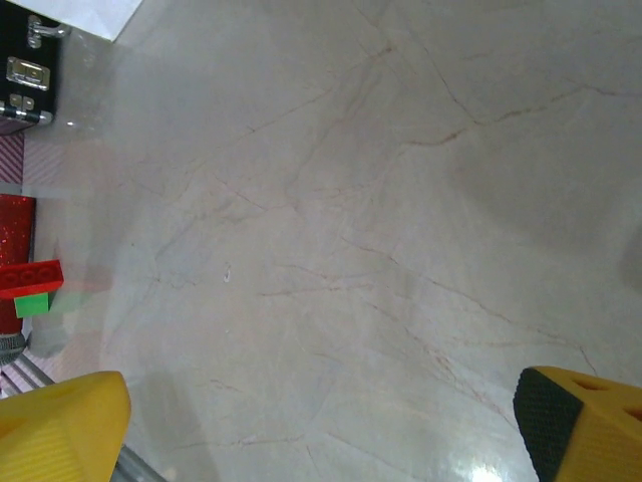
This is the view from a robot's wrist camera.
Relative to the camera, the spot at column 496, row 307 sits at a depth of 146 mm.
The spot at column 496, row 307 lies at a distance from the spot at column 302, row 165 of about 119 mm.
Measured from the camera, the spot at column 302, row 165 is 212 mm away.
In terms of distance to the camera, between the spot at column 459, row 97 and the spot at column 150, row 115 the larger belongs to the spot at column 150, row 115.
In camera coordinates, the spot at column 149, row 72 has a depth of 329 mm.
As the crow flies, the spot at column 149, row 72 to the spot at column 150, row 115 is 38 mm.
